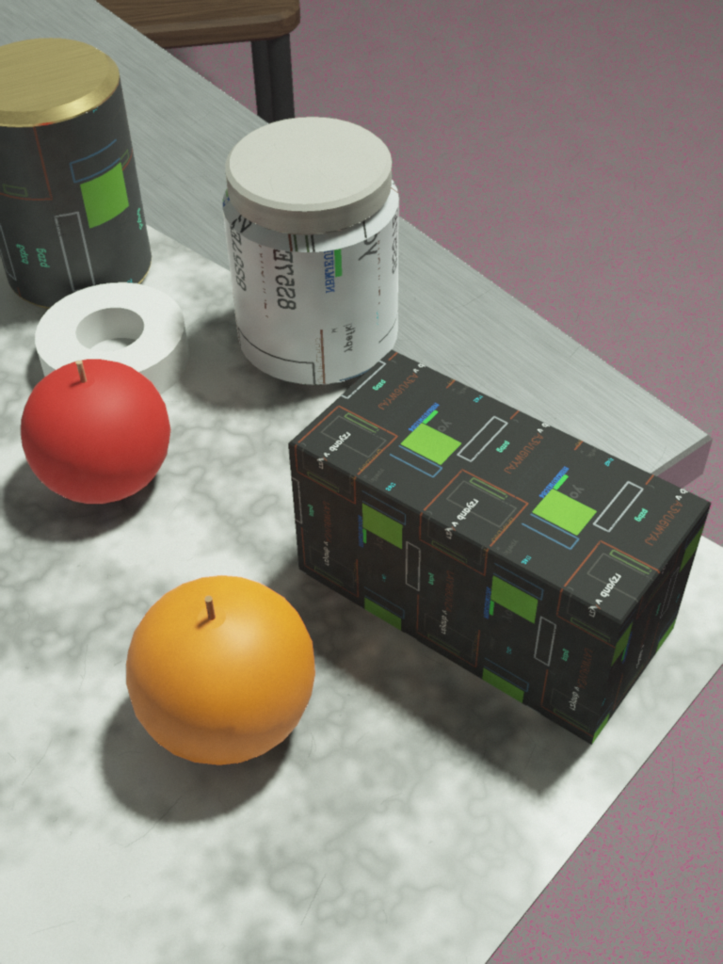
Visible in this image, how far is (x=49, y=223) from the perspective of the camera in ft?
1.81

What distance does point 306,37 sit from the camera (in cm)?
228.6

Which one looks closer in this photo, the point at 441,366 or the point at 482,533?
the point at 482,533

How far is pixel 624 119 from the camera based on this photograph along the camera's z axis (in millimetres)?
2067

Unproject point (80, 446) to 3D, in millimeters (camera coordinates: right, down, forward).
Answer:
(-110, -14, 468)

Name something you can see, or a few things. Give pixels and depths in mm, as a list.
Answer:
- can [67,173]: 536 mm
- box [493,538]: 395 mm

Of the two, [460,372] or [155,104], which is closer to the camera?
[460,372]

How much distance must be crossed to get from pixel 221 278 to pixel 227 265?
0.01 meters

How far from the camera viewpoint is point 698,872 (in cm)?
114.4

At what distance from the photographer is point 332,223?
1.603ft

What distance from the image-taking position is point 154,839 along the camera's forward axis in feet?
1.32

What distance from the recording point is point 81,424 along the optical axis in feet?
1.53

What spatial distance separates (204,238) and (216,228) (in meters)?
0.01

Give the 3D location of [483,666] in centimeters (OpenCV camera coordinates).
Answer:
(4.5, 6.7, 43.8)

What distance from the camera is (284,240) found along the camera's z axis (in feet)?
1.62

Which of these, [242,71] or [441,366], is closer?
[441,366]

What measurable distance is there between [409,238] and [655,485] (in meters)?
0.27

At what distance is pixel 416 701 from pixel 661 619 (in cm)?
9.3
